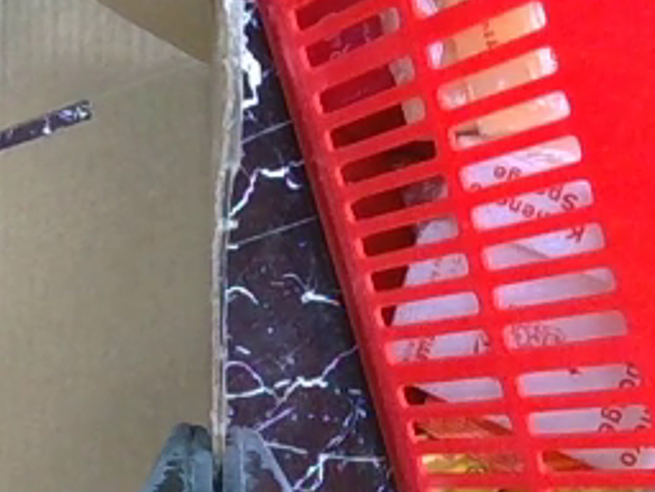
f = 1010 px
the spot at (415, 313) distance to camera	38.7 centimeters
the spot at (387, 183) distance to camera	37.8 centimeters
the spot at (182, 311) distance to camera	17.5 centimeters
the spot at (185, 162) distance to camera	18.2 centimeters
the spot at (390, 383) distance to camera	39.5 centimeters
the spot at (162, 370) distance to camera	17.5 centimeters
